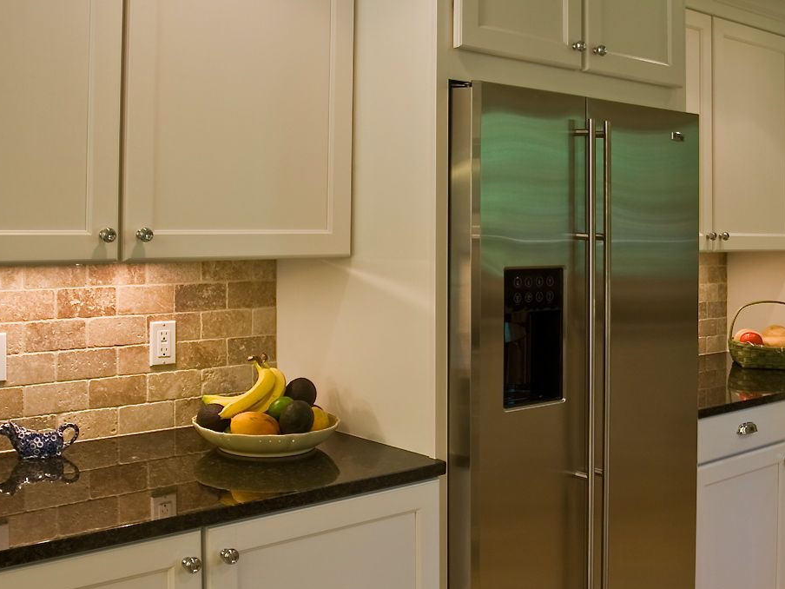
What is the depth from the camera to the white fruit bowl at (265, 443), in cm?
260.0
